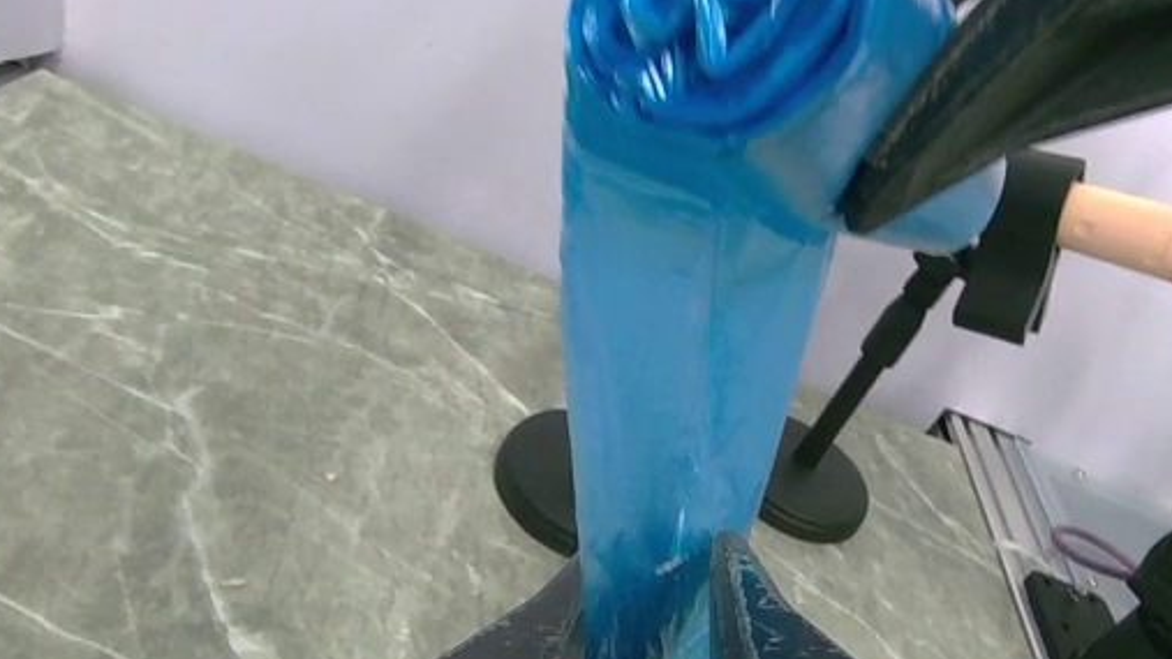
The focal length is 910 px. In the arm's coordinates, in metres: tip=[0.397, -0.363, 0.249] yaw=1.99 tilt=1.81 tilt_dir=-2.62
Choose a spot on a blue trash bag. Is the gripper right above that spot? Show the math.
Blue trash bag: at (759, 19)
Spot straight below the gripper: (670, 548)
Gap right in the picture ≈ -0.024 m (measured parallel to the ground, though from here the point appears right of the landing spot)
Gap up in the picture ≈ -0.025 m (measured parallel to the ground, though from here the point appears above the landing spot)
Picture right, in the arm's axes = (cos(yaw), sin(yaw)) = (cos(1.99), sin(1.99)) = (-0.407, 0.913)
Picture up, in the arm's axes = (-sin(yaw), cos(yaw)) = (-0.913, -0.407)
Move = gap right × picture right + gap up × picture up = -0.024 × (-0.407, 0.913) + (-0.025) × (-0.913, -0.407) = (0.033, -0.012) m
Target = tip + move = (0.397, -0.363) + (0.033, -0.012) = (0.430, -0.375) m
Distance to move = √(0.033² + (-0.012)²) = 0.035 m
Lined up (within 0.02 m)? 0.035 ≥ 0.02, so no
